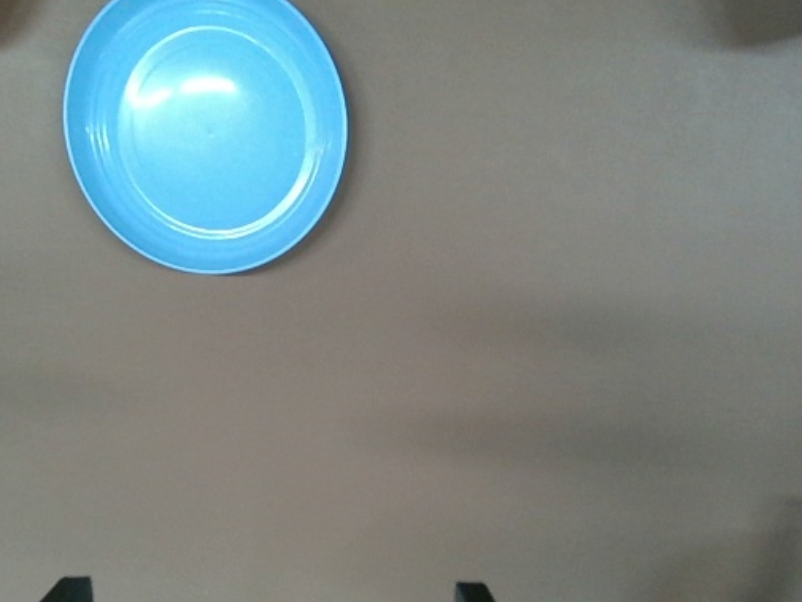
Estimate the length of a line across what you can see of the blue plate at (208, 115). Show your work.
Physical size ≈ 19.9 cm
Edge pixels: (65, 131), (347, 131)
Size in pixels = 347 - 65 = 282 px
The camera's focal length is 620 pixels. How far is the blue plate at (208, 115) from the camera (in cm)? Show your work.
Distance from the camera = focal length · physical size / size in pixels = 620 · 19.9 / 282 = 43.8 cm
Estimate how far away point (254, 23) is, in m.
0.42
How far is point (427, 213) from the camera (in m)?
0.46
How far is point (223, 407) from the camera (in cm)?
51.7
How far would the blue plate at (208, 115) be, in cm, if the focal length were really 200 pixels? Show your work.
Distance from the camera = focal length · physical size / size in pixels = 200 · 19.9 / 282 = 14.1 cm
